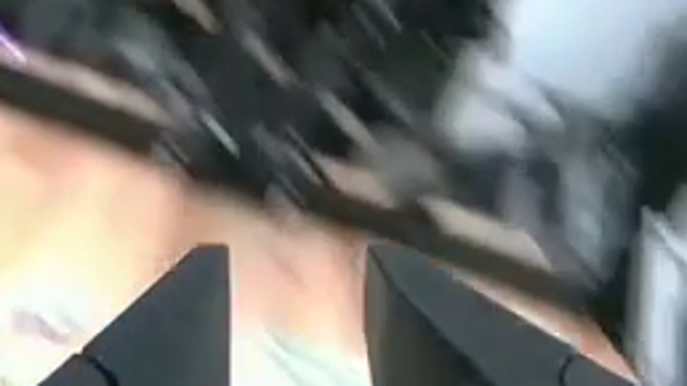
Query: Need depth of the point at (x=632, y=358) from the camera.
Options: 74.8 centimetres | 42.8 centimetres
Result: 74.8 centimetres
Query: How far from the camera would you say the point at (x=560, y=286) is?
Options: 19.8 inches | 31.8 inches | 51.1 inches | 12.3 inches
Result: 31.8 inches
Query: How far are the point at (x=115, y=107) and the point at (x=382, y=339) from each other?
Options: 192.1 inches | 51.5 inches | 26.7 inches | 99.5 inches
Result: 26.7 inches
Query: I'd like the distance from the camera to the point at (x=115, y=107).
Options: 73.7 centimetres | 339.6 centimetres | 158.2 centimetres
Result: 73.7 centimetres
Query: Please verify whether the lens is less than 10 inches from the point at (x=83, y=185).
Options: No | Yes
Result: No
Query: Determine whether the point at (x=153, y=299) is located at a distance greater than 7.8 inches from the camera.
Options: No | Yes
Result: No
